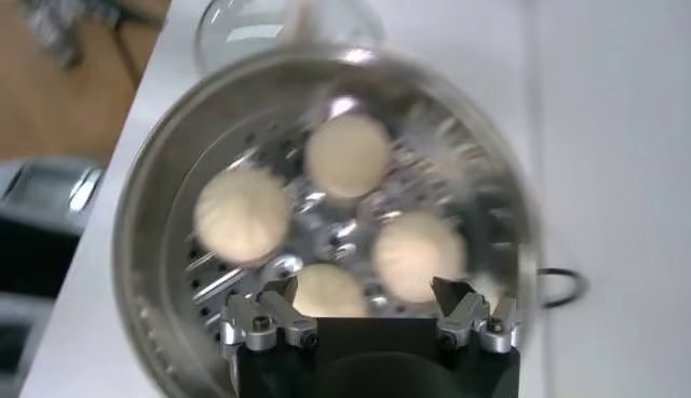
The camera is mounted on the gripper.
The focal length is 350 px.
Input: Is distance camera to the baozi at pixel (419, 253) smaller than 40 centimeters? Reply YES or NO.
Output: YES
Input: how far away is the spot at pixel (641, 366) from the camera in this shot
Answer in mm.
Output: Approximately 466 millimeters
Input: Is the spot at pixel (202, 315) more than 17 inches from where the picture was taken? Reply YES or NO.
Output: NO
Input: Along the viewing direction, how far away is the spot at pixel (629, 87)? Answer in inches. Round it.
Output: Approximately 24 inches
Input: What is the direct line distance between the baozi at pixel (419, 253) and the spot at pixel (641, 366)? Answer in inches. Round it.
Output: Approximately 17 inches
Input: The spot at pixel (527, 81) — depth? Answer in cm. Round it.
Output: Approximately 59 centimeters
